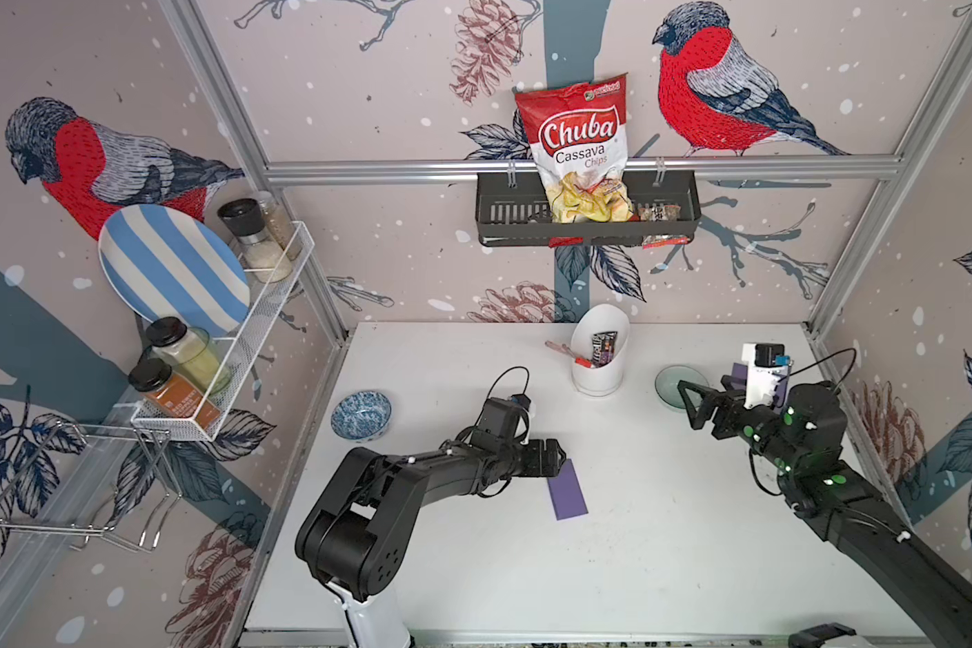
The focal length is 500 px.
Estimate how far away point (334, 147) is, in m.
0.94
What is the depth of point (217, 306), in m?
0.77
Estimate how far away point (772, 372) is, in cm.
68.1
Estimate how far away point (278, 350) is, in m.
1.03
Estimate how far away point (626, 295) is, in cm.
123.5
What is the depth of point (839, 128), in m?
0.92
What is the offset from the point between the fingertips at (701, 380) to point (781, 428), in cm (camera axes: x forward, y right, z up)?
-15.9, 5.4, -5.7
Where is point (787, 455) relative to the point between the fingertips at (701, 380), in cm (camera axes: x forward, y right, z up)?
-15.2, 6.5, -9.2
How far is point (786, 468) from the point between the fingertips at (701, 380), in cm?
19.5
